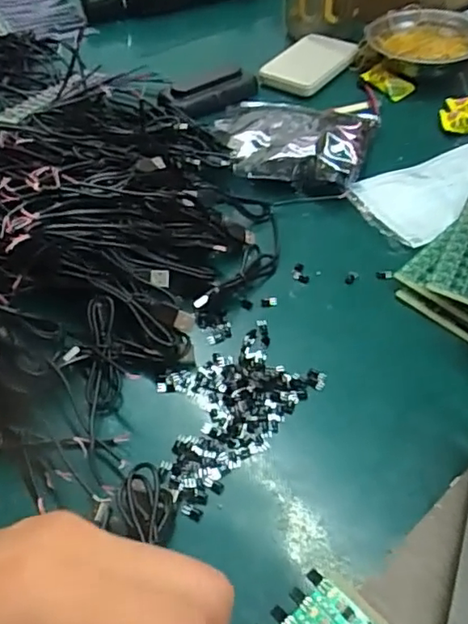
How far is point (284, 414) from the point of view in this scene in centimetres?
37.8

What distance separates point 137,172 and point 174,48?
0.370 metres

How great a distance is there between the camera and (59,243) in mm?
414

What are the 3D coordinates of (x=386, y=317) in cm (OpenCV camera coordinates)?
(11.2, 0.4, 43.7)

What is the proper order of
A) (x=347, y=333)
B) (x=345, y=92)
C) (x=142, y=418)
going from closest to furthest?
(x=142, y=418) < (x=347, y=333) < (x=345, y=92)

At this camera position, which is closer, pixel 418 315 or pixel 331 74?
pixel 418 315

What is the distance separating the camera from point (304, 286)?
0.456m

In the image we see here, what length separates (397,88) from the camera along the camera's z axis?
2.066 feet

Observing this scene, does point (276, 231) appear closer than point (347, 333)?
No

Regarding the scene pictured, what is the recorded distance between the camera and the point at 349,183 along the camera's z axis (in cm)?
50.5

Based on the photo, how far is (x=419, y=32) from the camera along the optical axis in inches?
26.27

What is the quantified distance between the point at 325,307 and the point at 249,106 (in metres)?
0.273

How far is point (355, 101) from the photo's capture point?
2.064ft

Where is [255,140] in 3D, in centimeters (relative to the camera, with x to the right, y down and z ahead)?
(2.0, -15.7, 54.9)

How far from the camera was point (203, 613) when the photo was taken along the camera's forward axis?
0.162 m

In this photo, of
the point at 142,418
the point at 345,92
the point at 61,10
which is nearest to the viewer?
the point at 142,418

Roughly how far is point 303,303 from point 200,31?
0.490 m

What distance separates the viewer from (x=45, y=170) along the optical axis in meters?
0.424

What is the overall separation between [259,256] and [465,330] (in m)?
0.160

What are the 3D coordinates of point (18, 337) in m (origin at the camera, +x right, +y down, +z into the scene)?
(-0.146, 0.017, 0.400)

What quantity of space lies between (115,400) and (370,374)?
0.171 meters

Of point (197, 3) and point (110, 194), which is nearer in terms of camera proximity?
point (110, 194)

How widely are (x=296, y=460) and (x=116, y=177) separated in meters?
0.247
